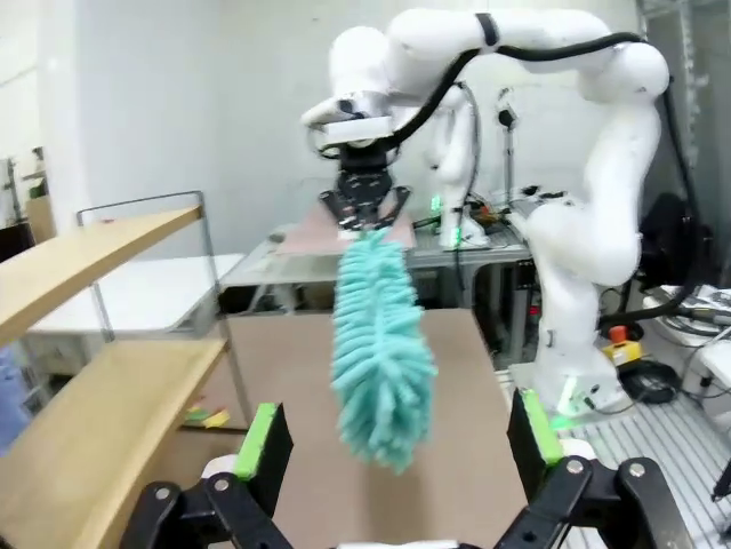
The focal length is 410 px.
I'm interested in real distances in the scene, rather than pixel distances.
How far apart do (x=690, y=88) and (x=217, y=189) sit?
13.074 feet

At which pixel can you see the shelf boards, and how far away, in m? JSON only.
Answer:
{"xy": [91, 257], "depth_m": 0.287}

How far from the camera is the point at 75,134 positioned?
1.45m

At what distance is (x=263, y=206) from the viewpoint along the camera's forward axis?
3.44m

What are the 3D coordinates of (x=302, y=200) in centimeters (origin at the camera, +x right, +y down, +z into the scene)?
(-54.3, -68.2, 342.4)

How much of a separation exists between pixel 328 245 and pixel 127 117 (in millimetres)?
1303

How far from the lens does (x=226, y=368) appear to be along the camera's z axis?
0.75 meters

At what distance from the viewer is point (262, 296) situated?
289.5 centimetres

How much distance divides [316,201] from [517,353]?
2116mm

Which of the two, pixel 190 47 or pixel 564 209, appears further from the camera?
pixel 190 47

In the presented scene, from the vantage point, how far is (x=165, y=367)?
0.47m

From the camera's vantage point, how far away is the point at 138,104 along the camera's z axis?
1.90 metres

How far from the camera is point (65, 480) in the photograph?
278 millimetres

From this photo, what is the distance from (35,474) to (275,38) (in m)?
3.41

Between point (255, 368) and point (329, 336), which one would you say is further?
point (329, 336)

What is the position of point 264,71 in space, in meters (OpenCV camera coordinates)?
(-0.828, -1.704, 2.999)

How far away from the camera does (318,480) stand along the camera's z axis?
1.613ft

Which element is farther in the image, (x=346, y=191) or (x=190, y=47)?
(x=190, y=47)

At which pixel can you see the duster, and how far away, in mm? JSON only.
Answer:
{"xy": [380, 343], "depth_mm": 269}
